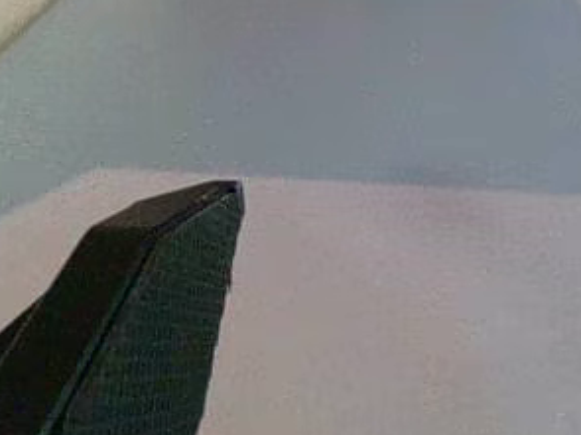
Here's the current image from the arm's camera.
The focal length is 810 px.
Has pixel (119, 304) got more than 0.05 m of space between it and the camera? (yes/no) Yes
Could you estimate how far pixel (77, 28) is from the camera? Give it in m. 0.476 m
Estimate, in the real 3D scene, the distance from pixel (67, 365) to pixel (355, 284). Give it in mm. 220 mm
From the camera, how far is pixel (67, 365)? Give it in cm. 7.0 cm
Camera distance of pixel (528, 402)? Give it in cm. 23.9 cm
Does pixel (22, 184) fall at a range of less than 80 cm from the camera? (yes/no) Yes
